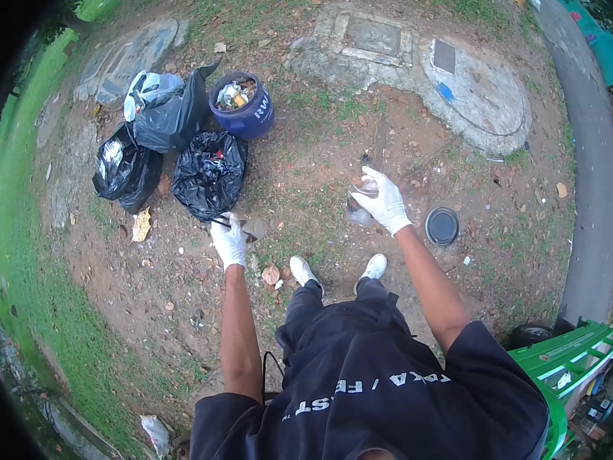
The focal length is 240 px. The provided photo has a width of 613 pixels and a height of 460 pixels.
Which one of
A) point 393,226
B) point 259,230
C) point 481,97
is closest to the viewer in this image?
point 393,226

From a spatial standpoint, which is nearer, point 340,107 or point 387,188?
point 387,188

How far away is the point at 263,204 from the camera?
1.51m

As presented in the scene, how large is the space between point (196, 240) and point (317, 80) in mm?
1412

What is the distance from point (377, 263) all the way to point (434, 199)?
618 millimetres

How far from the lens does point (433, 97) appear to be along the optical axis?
135.0 cm

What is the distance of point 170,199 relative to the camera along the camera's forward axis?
1.59 metres

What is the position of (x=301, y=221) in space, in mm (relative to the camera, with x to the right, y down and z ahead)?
(-32, -57, 1499)

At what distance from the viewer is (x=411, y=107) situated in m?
1.43

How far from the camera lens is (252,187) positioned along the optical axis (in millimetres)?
1529

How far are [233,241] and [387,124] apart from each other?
4.581ft

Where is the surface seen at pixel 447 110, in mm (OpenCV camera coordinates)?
(1015, -901, 1346)

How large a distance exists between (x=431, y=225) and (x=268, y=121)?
1246 millimetres

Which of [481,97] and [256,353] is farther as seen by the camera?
[481,97]

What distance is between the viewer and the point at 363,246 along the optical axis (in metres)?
1.48

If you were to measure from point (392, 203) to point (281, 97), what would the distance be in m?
1.37

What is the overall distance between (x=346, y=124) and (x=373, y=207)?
115.7 cm

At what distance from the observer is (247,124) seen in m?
1.16

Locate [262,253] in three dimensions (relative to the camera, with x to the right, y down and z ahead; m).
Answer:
(-0.283, 0.148, 1.504)

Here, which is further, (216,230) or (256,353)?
(216,230)

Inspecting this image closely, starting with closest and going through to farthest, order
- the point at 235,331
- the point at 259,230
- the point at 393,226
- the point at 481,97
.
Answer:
1. the point at 235,331
2. the point at 393,226
3. the point at 259,230
4. the point at 481,97

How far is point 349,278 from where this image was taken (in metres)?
1.51

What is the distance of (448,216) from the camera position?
1418 millimetres
